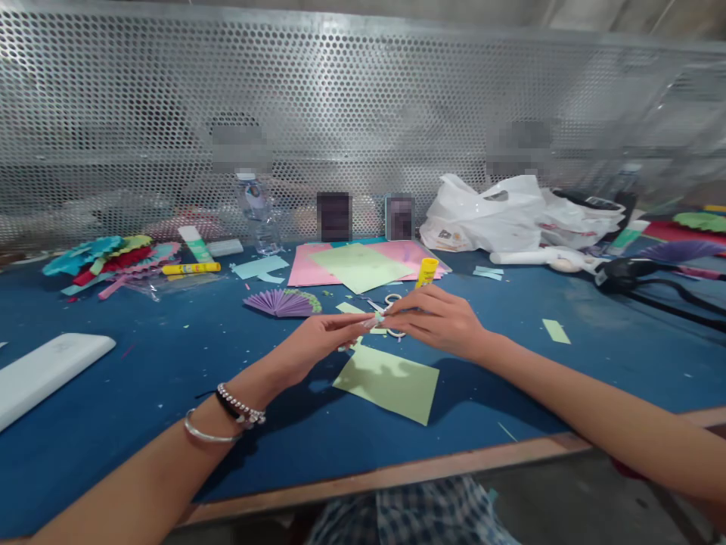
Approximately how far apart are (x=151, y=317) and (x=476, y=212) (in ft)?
2.07

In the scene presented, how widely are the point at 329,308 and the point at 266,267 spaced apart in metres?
0.22

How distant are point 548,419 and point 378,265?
37.8cm

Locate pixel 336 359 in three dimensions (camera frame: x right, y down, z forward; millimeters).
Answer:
(-35, 148, 302)

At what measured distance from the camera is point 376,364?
29.5 centimetres

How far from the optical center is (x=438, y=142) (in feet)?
3.29

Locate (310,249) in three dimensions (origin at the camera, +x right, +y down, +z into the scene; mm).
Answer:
(-132, -76, 594)

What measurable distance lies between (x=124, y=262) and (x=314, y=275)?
393mm

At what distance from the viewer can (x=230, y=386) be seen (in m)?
0.20

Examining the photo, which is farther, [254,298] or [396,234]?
[396,234]

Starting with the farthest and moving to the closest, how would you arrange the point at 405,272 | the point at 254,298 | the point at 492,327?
the point at 405,272, the point at 254,298, the point at 492,327

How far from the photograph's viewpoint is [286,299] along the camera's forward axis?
0.39 m

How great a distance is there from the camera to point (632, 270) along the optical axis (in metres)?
0.44

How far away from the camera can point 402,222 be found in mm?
621

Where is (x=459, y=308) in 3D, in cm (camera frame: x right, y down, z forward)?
(9.4, 4.6, 23.5)

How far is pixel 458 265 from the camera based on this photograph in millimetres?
537

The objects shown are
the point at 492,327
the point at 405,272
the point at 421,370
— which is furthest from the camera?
the point at 405,272

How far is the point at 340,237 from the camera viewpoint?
0.63 m

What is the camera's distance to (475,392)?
268mm

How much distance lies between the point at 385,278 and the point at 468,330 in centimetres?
26.1

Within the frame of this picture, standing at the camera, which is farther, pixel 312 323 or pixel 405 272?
pixel 405 272

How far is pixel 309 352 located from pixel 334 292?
21.8cm

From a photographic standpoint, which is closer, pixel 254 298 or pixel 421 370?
pixel 421 370
